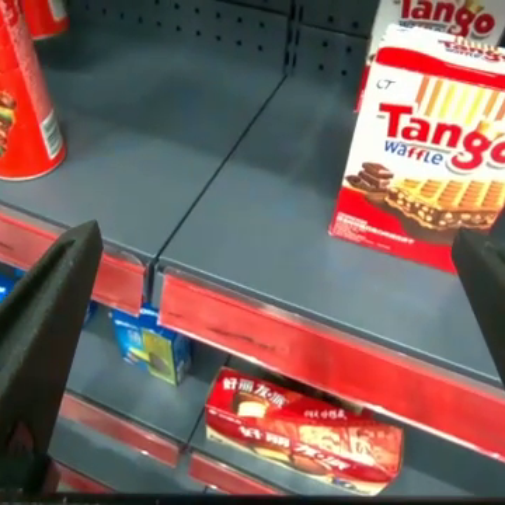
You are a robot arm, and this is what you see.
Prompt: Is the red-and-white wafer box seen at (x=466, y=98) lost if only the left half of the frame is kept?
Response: Yes.

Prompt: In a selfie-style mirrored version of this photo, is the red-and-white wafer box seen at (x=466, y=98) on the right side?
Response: No.

